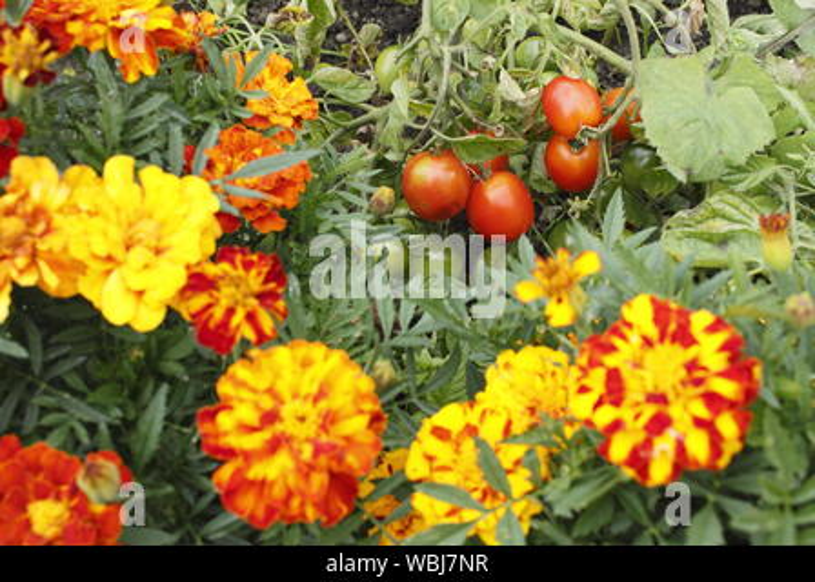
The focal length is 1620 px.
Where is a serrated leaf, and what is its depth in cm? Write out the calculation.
Location: (699, 119)
Edges: (641, 68), (750, 153)
Span in pixels = √((750 − 641)² + (153 − 68)²) = 138 px
Real span ≈ 6.9 cm
Depth = focal length × real span / span in pixels = 1620 × 6.9 / 138 = 81.0 cm
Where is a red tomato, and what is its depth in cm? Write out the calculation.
Location: (435, 184)
Edges: (417, 155), (453, 215)
Span in pixels = √((453 − 417)² + (215 − 155)²) = 70 px
Real span ≈ 3.6 cm
Depth = focal length × real span / span in pixels = 1620 × 3.6 / 70 = 83.3 cm
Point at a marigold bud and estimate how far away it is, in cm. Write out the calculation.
Location: (775, 242)
Edges: (772, 215), (781, 270)
Span in pixels = √((781 − 772)² + (270 − 215)²) = 56 px
Real span ≈ 2.1 cm
Depth = focal length × real span / span in pixels = 1620 × 2.1 / 56 = 60.8 cm
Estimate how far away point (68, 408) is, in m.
0.617
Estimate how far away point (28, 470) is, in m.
0.596
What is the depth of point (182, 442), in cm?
63.1
